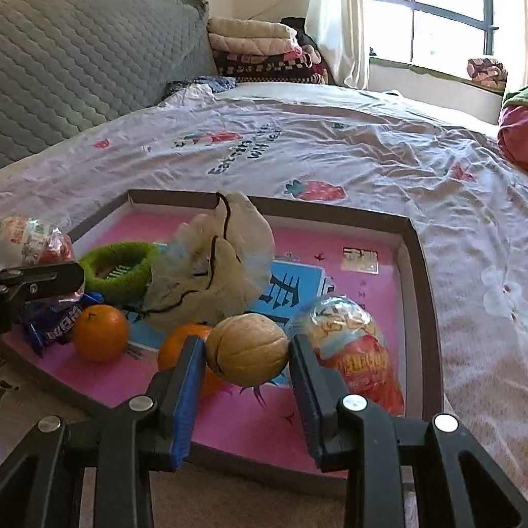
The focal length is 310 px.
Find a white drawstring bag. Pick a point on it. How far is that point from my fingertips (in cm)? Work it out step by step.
Where the fingertips would meet: at (251, 350), depth ≈ 12.9 cm
White drawstring bag: at (219, 265), depth ≈ 18.5 cm
Forward = object depth − fingertip depth = 18.5 − 12.9 = 5.6 cm
Right of the fingertips ≈ -1.9 cm
Down from the fingertips ≈ -3.6 cm
Straight-line distance = √(forward² + right² + down²) = √(5.6² + (-1.9)² + (-3.6)²) = 6.9 cm
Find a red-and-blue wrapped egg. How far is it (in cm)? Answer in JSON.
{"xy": [346, 341], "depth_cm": 12.5}
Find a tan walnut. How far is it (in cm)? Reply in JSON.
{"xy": [247, 349], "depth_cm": 10.7}
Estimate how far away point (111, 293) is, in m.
0.212
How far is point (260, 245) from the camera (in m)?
0.190
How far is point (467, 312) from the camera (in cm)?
19.8
